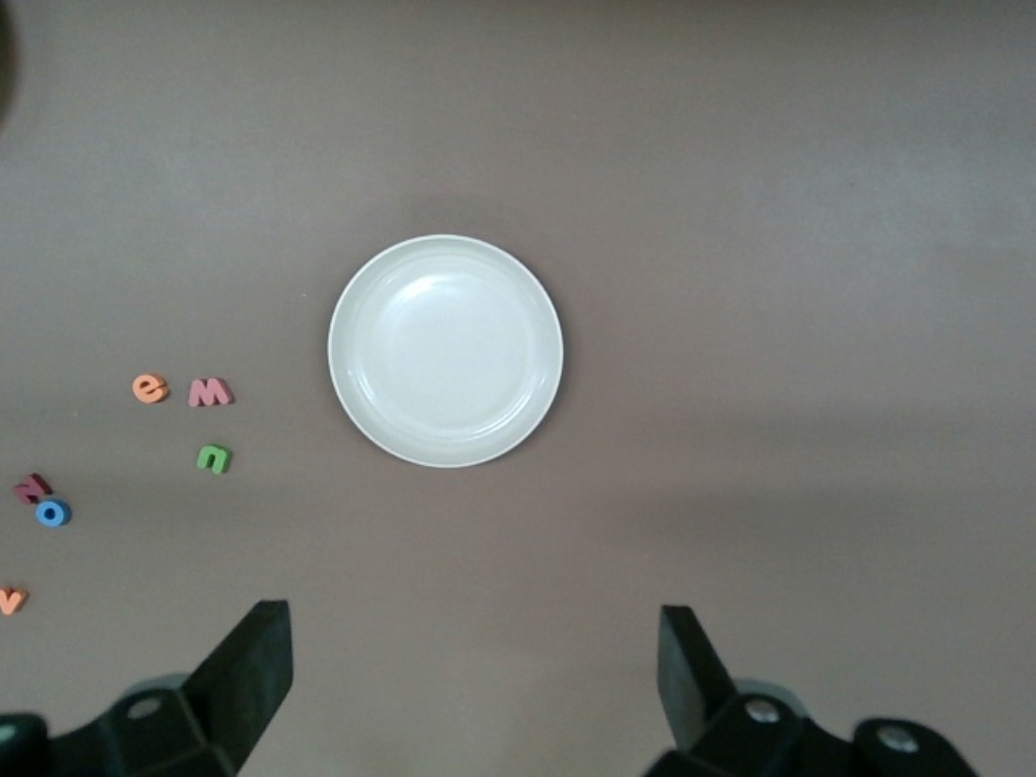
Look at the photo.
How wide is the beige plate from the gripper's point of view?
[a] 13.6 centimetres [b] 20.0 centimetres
[b]
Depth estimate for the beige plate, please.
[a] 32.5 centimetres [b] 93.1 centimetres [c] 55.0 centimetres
[c]
